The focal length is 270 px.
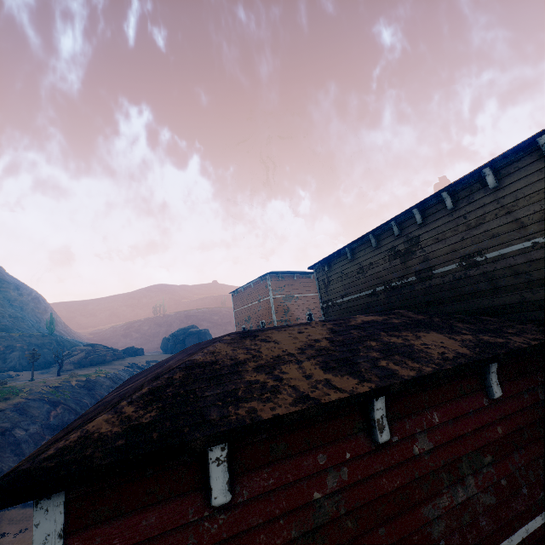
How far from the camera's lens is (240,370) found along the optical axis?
3.30 meters

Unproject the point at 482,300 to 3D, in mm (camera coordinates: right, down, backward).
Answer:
(5413, 714, -7027)

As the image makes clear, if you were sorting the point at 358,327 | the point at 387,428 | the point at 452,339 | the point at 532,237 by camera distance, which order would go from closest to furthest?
1. the point at 387,428
2. the point at 452,339
3. the point at 358,327
4. the point at 532,237

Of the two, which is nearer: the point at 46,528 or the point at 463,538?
the point at 46,528

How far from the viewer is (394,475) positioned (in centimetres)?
298

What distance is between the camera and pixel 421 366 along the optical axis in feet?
11.2

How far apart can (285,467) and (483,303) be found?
6986mm

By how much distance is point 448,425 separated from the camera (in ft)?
11.3

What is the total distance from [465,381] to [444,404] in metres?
0.55

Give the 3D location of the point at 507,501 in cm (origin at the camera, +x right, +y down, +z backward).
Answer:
(299, 292, -347)

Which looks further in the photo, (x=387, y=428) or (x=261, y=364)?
(x=261, y=364)

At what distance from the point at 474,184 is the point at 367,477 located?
7.48m

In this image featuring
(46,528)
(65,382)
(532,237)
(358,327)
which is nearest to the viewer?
(46,528)

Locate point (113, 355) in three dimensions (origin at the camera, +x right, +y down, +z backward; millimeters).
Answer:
(-26190, 13692, -44938)

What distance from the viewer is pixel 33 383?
27156 millimetres

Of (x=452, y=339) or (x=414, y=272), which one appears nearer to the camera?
(x=452, y=339)

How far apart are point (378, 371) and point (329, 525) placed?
5.17 ft

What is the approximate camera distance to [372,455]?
2.96 meters

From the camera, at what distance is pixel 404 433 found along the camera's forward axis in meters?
3.16

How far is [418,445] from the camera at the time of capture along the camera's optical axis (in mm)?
3195

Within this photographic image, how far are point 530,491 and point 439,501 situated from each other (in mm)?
1694

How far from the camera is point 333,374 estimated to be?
10.5 feet

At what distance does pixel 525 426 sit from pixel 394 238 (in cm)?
653
